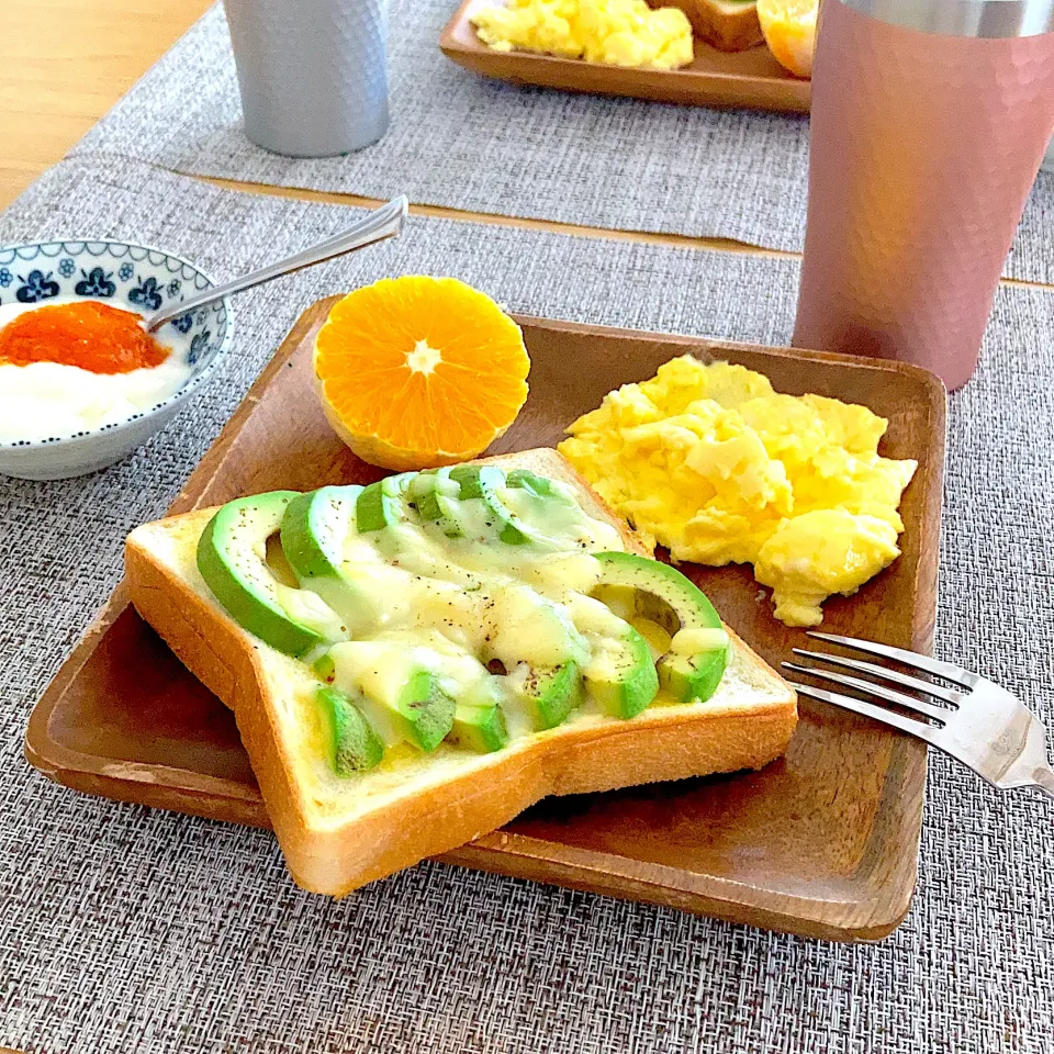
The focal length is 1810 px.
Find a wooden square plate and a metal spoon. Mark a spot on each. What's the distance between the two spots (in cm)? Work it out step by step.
Wooden square plate: pixel (613, 839), depth ≈ 45.5 cm
Metal spoon: pixel (303, 258), depth ≈ 60.6 cm
Offset in the image plane ≈ 19.4 cm
Depth offset = 60.6 - 45.5 = 15.1 cm
Total distance = √(offset in the image plane² + depth offset²) = √(19.4² + 15.1²) = 24.6 cm
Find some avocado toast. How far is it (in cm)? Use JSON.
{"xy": [445, 658], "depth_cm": 45.6}
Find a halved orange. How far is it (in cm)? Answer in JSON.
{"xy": [419, 372], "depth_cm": 55.6}
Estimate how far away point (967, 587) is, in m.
0.548
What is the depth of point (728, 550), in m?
0.530
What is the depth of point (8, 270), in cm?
60.0
